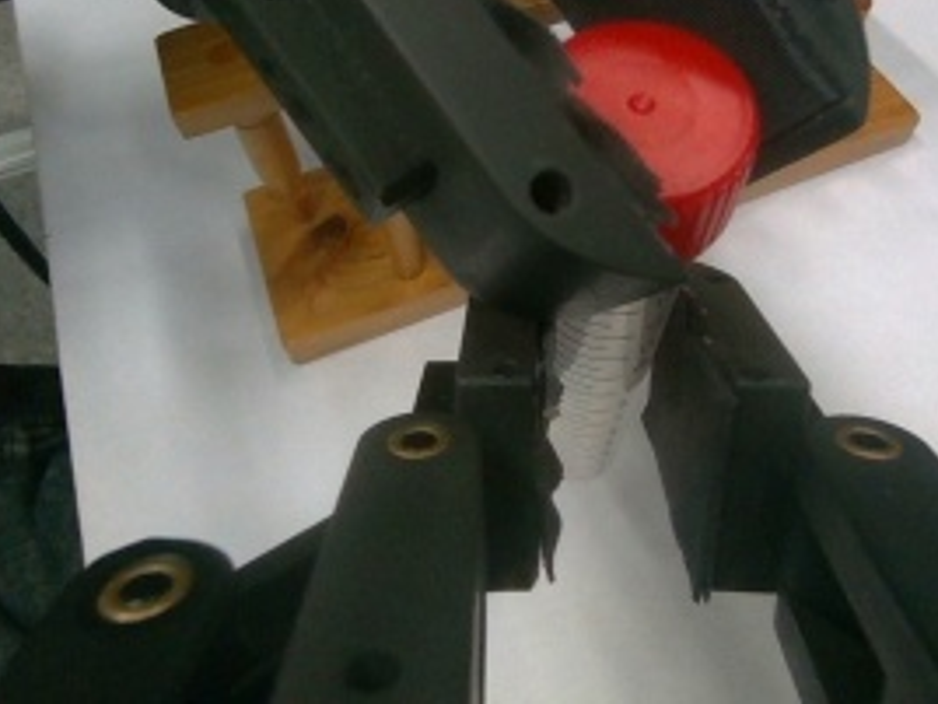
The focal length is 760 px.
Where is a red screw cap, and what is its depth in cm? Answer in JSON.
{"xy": [666, 85], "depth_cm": 6.8}
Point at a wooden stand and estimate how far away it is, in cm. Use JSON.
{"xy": [358, 278], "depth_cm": 24.7}
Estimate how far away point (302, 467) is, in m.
0.23
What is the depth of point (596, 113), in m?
0.06
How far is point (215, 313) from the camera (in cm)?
25.9
